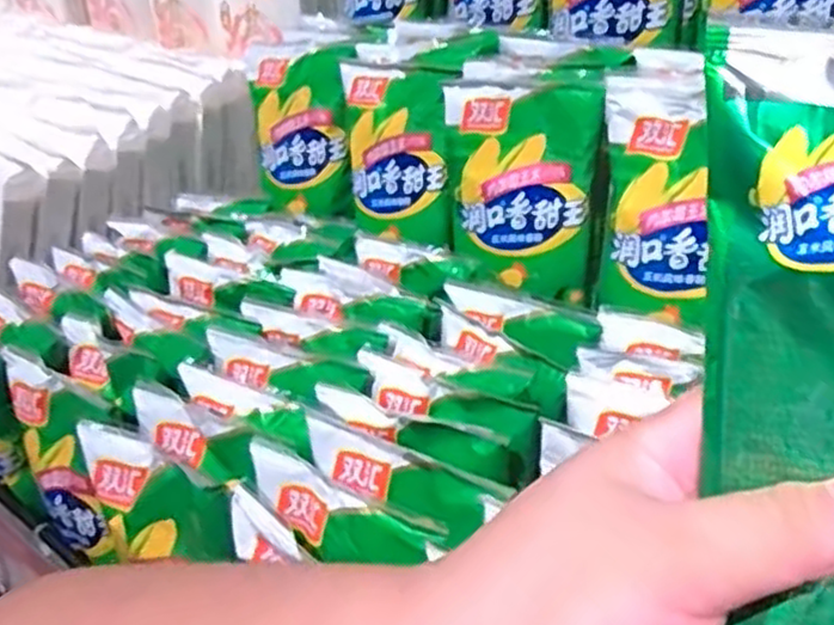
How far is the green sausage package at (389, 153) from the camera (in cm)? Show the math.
Endpoints: (395, 66), (396, 239)
Actual size ~ 12.5 cm
Size in the image = sqrt((396 - 395)**2 + (239 - 66)**2) = 173 px
Focal length ~ 770 px
Distance = focal length * actual size / size in the image = 770 * 12.5 / 173 = 55.6 cm
